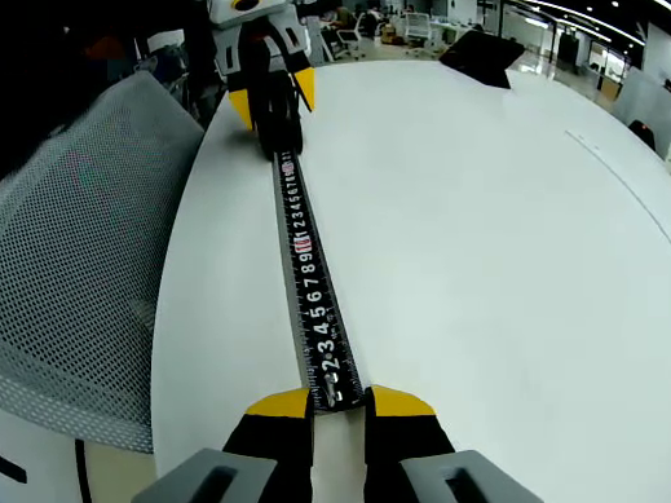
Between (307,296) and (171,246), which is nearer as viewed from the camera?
(307,296)

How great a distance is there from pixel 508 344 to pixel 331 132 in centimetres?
27.4

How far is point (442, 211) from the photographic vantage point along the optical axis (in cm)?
20.0

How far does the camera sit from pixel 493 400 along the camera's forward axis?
111mm

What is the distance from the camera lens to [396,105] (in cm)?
34.5

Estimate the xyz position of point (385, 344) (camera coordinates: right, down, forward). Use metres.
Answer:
(0.027, 0.050, 0.140)

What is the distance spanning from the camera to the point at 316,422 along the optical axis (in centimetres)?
11.4

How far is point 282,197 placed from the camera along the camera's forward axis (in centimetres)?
21.5

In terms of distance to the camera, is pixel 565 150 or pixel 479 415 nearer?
pixel 479 415

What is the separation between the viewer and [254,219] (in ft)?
0.697

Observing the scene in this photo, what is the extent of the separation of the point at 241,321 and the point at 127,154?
0.236 meters

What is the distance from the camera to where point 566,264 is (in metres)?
0.158

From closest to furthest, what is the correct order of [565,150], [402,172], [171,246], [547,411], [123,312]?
1. [547,411]
2. [123,312]
3. [171,246]
4. [402,172]
5. [565,150]

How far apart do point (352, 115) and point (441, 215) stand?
205 millimetres

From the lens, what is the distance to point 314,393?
0.364 ft

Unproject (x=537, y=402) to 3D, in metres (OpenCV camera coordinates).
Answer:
(0.111, 0.084, 0.104)

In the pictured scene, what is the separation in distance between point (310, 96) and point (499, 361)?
0.936 feet

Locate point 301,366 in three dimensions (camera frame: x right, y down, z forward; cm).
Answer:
(-1.8, 6.1, 13.5)

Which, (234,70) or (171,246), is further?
(234,70)

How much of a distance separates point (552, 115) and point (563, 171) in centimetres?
25.6

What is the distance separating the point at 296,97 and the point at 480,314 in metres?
0.254

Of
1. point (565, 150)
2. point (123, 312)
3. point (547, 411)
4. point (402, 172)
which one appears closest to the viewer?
point (547, 411)

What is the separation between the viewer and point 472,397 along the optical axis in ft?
0.375
